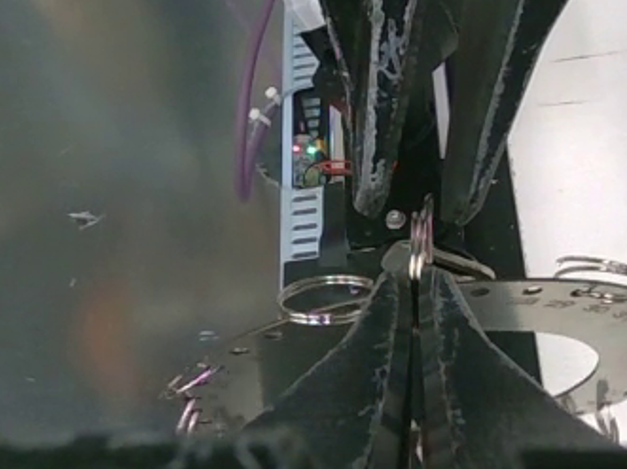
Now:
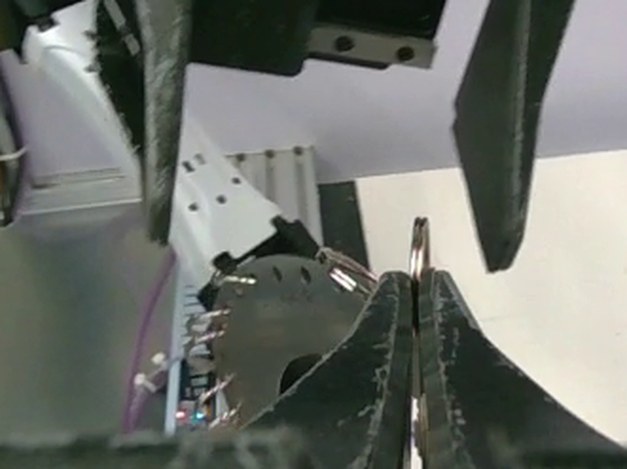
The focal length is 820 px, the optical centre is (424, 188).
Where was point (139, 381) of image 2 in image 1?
[254, 115]
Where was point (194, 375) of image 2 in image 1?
[305, 108]
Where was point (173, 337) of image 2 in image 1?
[283, 69]
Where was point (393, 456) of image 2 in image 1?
on the gripper
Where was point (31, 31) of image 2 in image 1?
out of view
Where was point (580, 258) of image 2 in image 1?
out of view
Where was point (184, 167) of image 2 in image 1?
out of view
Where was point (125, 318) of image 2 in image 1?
[237, 49]
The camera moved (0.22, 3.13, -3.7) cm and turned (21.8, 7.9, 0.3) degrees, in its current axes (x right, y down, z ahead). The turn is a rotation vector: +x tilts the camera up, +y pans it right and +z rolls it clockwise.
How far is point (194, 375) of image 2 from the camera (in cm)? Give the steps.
Match in image 1: (305, 108)
Lens distortion: small
Without the rotation = (305, 108) rotated by (-21.8, -7.9, -0.3) degrees = (179, 431)
Parallax in y = 431 − 375 = 56 px
Pixels from centre = 431 − 188 = 243 px
Depth = (focal length × move down − pixels from centre × move ahead) ÷ parallax = (820 × 3.13 − 243 × (-3.7)) ÷ 56 = (2566.6 − (-899.1)) ÷ 56 = 3465.7 ÷ 56 = 61.9 cm
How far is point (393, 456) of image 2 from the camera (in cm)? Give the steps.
Match in image 1: it moves with the camera, so can't triangulate
Depth ≈ 7.3 cm
